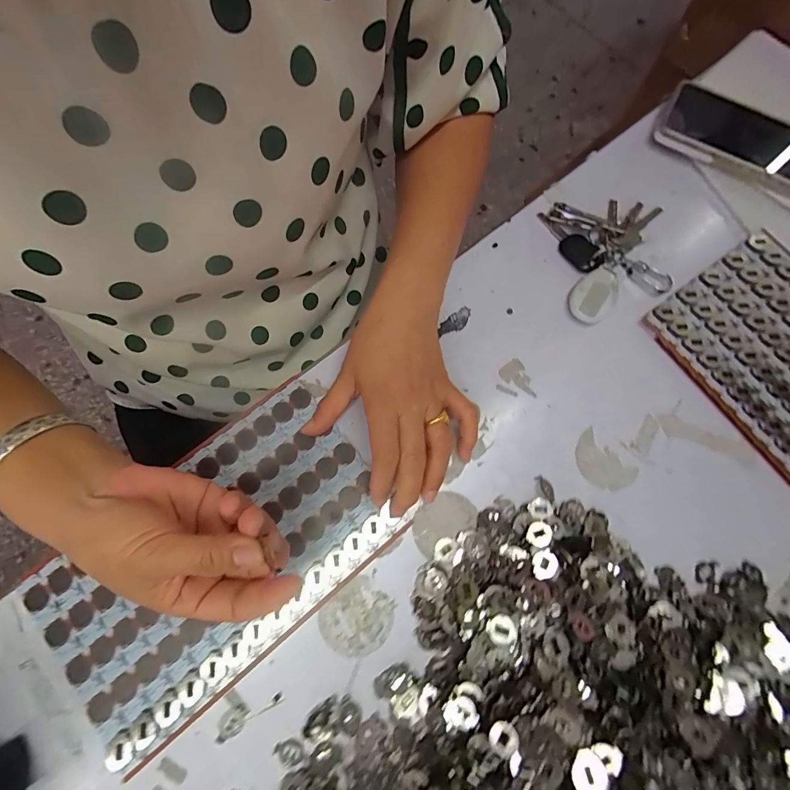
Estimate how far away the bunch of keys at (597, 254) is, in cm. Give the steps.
Endpoints: (538, 214), (659, 214)
Actual size ~ 11.6 cm
Size in pixels = 659 - 538 = 121 px
Focal length ~ 380 px
Depth = focal length * actual size / size in pixels = 380 * 11.6 / 121 = 36.4 cm
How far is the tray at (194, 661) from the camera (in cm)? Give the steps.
Endpoints: (66, 680), (363, 462)
Actual size ~ 27.9 cm
Size in pixels = sqrt((363 - 66)**2 + (680 - 462)**2) = 368 px
Depth = focal length * actual size / size in pixels = 380 * 27.9 / 368 = 28.8 cm
